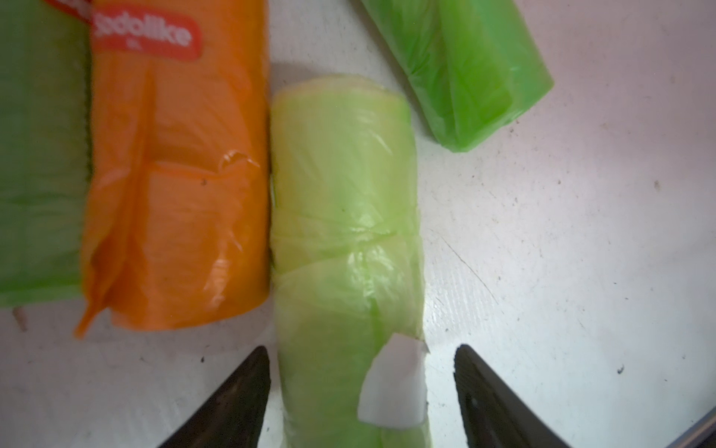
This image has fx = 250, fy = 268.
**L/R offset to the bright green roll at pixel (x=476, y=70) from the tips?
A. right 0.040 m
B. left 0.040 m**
A. right 0.040 m

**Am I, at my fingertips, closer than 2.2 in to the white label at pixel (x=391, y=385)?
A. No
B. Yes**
B. Yes

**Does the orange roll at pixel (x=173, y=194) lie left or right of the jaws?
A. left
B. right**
A. left

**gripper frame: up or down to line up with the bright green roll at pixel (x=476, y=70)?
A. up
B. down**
A. up

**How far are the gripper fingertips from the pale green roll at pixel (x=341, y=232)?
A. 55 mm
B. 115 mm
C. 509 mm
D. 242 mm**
A. 55 mm

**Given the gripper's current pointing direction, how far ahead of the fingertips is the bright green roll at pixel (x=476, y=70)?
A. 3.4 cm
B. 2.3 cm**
A. 3.4 cm

